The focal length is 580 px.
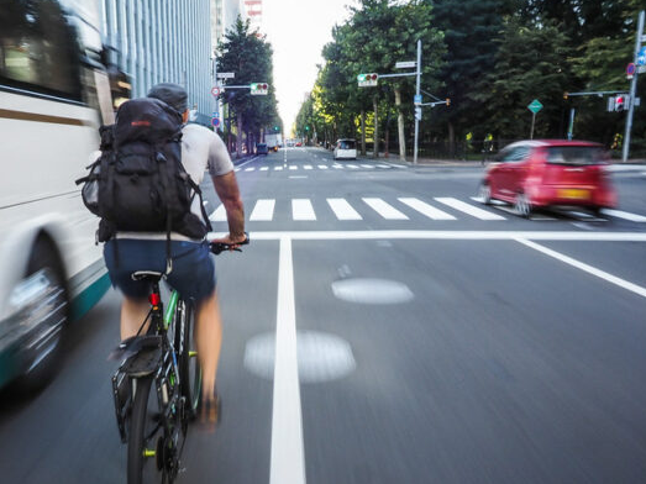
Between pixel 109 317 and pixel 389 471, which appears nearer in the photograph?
pixel 389 471

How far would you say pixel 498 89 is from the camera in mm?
45173

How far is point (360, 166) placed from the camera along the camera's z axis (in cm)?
3840

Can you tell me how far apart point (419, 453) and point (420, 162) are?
42.2 m

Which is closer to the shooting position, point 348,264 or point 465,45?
point 348,264

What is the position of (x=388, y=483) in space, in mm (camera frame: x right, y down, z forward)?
(303, 1139, 2764)

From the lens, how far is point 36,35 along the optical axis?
3972 millimetres

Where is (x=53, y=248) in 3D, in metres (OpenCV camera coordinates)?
(-1.93, 0.05, 4.00)

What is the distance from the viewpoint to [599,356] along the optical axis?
15.0 feet

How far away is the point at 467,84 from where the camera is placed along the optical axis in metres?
48.3

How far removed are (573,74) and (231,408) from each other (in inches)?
1976

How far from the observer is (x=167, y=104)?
264cm

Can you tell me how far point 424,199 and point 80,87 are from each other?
38.9 feet

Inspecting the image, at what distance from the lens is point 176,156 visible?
248cm

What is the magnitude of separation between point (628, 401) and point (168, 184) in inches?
123

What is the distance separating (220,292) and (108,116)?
213 centimetres

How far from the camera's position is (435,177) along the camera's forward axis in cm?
2541

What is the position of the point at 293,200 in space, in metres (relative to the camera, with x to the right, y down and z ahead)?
(-0.82, -1.10, 15.69)

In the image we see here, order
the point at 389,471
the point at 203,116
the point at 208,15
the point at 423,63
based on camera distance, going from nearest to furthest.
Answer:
the point at 389,471
the point at 423,63
the point at 203,116
the point at 208,15

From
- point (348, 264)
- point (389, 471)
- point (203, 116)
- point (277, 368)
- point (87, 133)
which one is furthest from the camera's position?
point (203, 116)

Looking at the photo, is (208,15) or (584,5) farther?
(208,15)

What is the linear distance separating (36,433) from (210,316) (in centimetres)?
124

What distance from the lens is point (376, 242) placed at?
9.38m
